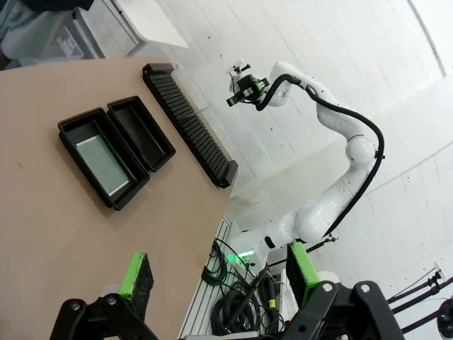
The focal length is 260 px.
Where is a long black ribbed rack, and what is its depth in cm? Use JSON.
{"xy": [221, 169], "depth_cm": 87.6}
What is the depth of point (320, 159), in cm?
183.4
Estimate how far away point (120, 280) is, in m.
0.37
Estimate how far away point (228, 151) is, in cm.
203.0
